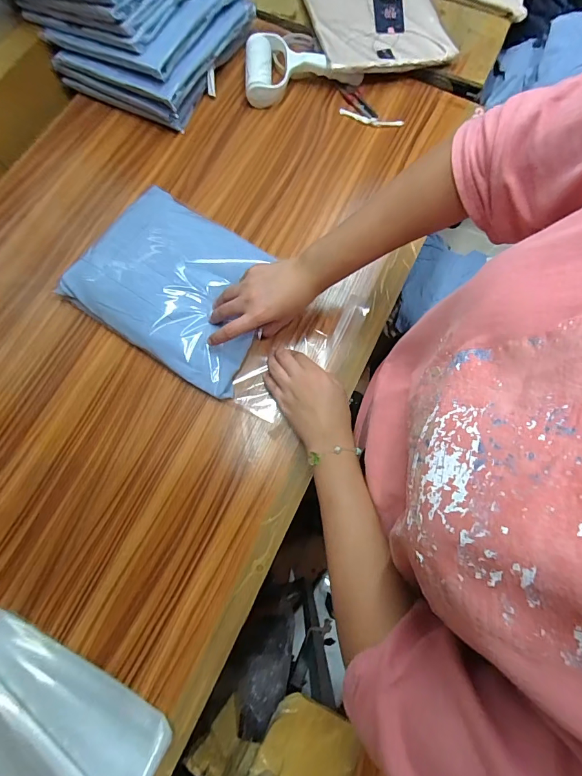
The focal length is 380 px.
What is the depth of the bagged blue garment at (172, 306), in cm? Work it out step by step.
Edge pixels: (94, 244), (328, 368)
Physical size ≈ 35.3 cm
Size in pixels = √((328 − 94)² + (368 − 244)²) = 265 px
Depth = focal length × physical size / size in pixels = 380 × 35.3 / 265 = 50.6 cm
